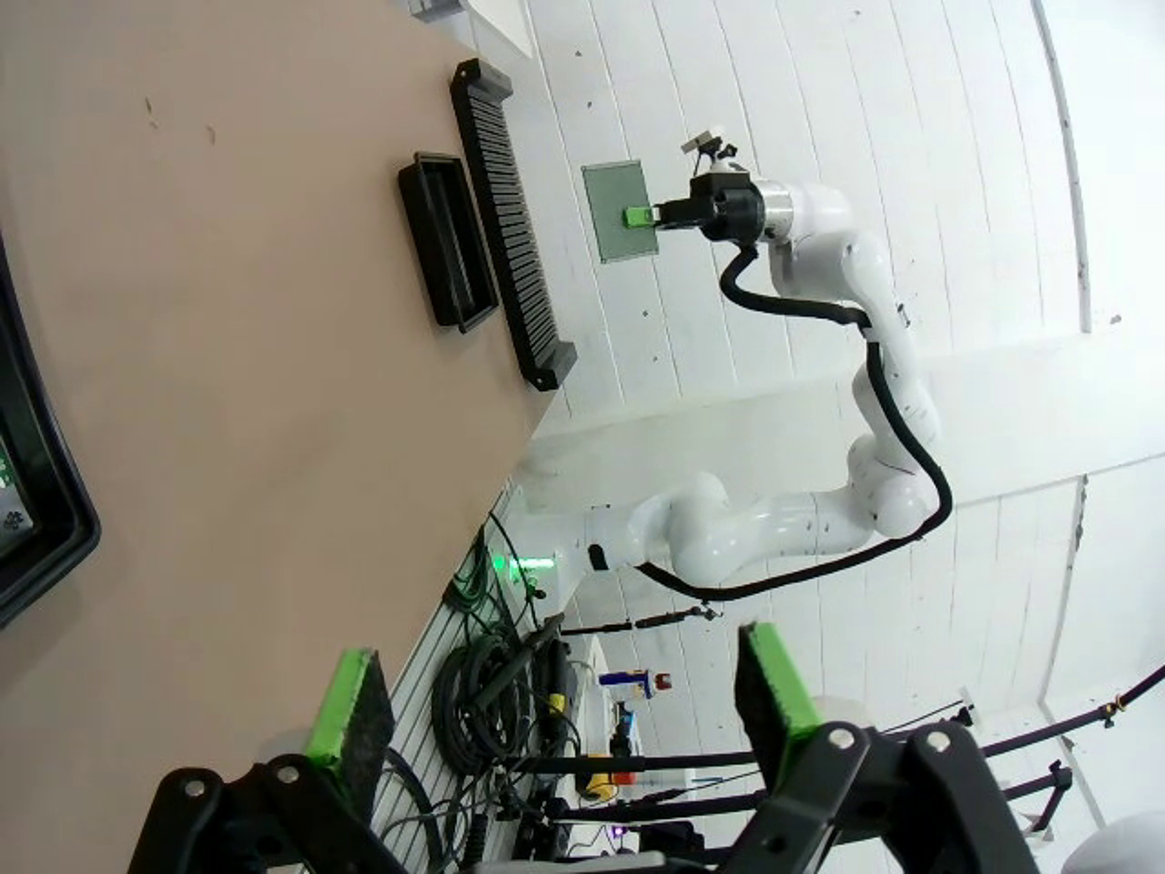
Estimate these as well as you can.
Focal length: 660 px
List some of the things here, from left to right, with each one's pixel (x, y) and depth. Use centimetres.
- black plastic tray: [64, 530], 19.9 cm
- small black tray: [446, 233], 69.9 cm
- black slotted rack: [479, 90], 82.6 cm

